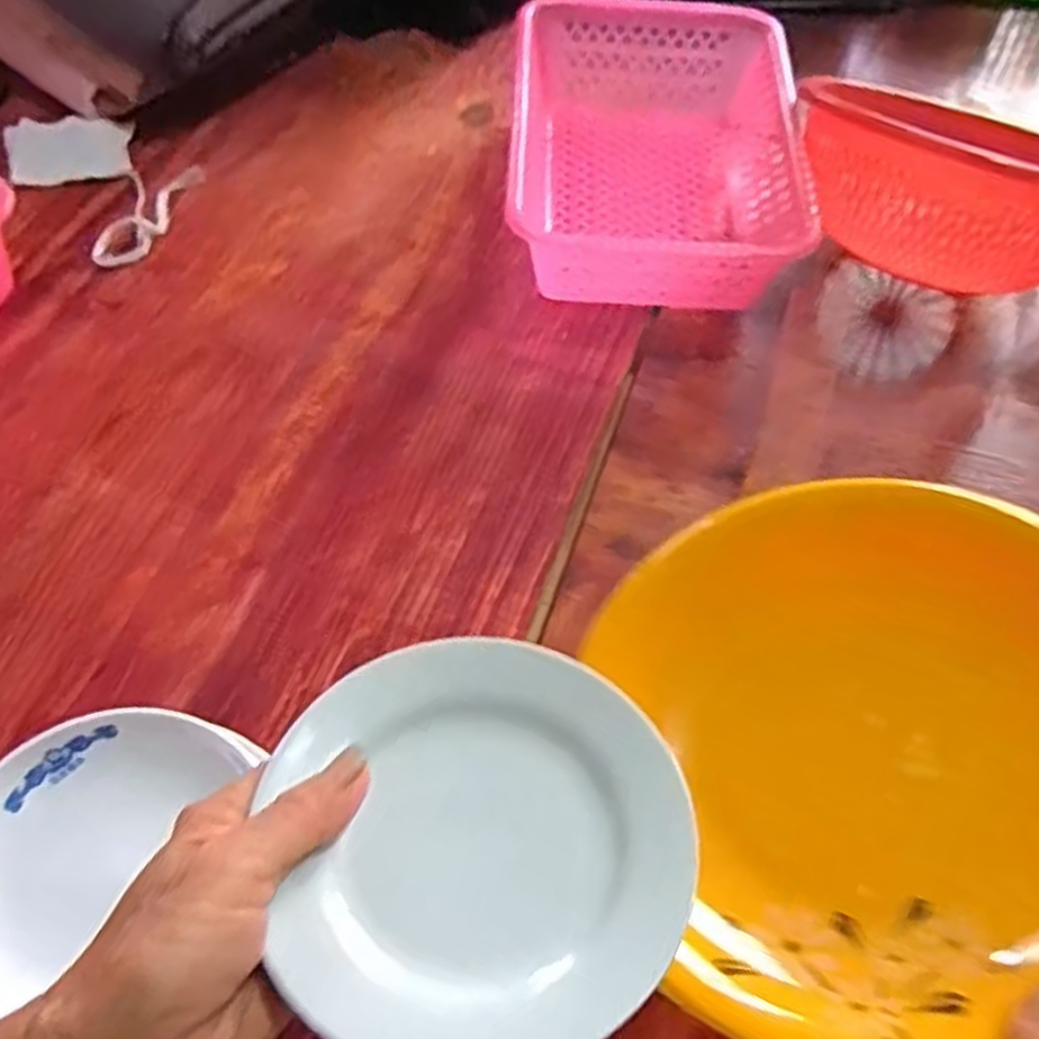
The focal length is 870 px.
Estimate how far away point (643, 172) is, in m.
0.65
